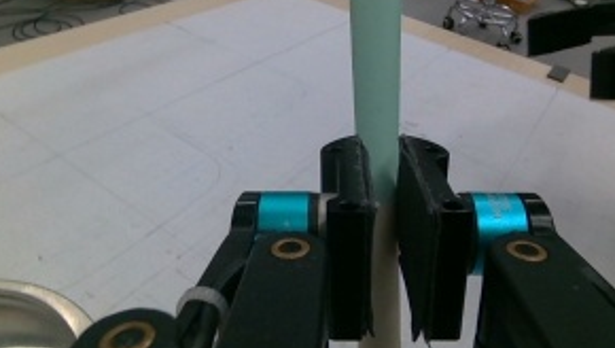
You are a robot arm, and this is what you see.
The surface at <522, 151> lies at roughly 0.37 meters from the camera.
For the surface at <236, 183> versus the surface at <240, 54>, the deeper object is the surface at <240, 54>.
From where the picture was taken, the surface at <257, 219> is about 0.08 meters away.
The surface at <172, 141> appears at a camera distance of 0.34 meters.
The depth at the surface at <509, 47> is 2.17 meters.
The camera is separated from the surface at <488, 181> by 0.34 meters.
The segment joining the surface at <240, 54> and the surface at <172, 141> has a length of 0.16 meters.
